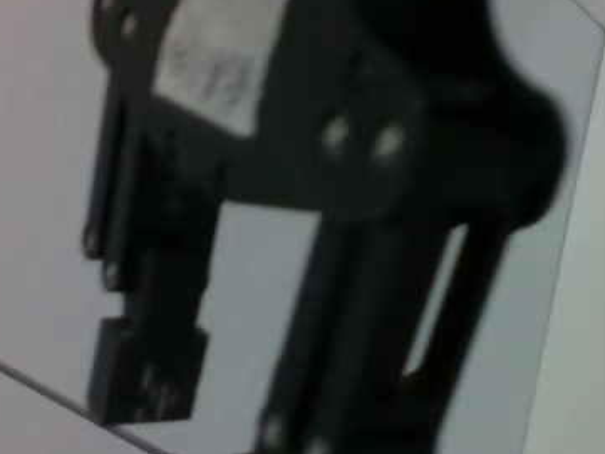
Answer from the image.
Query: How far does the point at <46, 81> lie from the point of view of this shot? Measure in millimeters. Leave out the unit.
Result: 385
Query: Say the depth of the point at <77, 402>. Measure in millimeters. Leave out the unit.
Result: 357
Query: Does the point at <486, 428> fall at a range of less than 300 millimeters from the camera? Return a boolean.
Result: false
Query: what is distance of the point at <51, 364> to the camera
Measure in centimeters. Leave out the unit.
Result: 35.6
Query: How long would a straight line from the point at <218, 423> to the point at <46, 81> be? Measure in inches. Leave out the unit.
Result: 5.5
